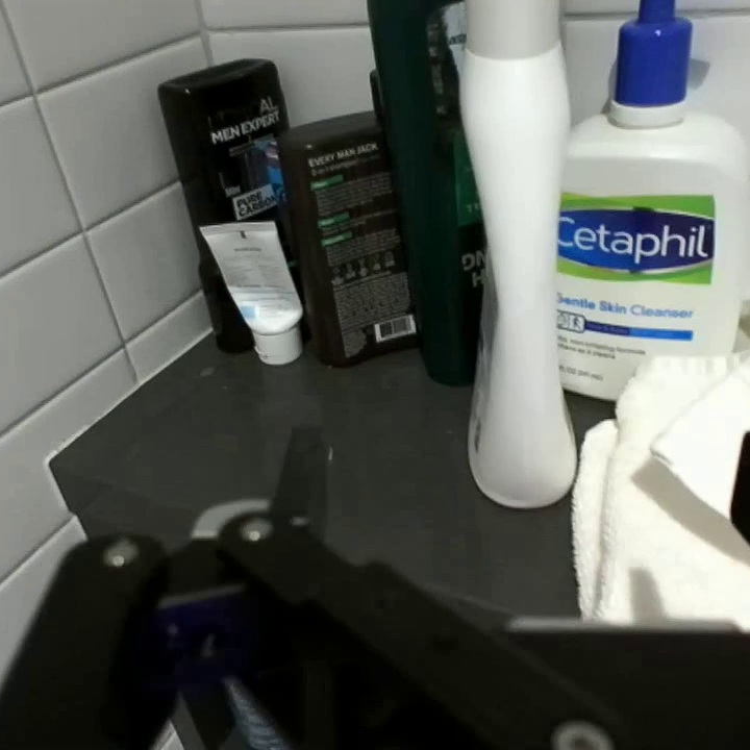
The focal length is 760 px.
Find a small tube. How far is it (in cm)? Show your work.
Position in the image: (263, 292)
Opposite edges: (236, 223), (296, 358)
Size in the image = √((296 − 236)² + (358 − 223)²) = 148 px
Physical size ≈ 9.0 cm
Distance from the camera = focal length × physical size / size in the image = 760 × 9.0 / 148 = 46.2 cm
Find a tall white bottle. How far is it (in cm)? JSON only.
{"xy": [522, 260], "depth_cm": 27.6}
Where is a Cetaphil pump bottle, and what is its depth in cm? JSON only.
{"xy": [642, 251], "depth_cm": 35.1}
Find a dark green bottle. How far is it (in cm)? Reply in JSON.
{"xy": [445, 209], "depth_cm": 36.6}
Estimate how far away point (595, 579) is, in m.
0.304
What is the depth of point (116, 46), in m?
0.407
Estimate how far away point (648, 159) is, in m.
0.327
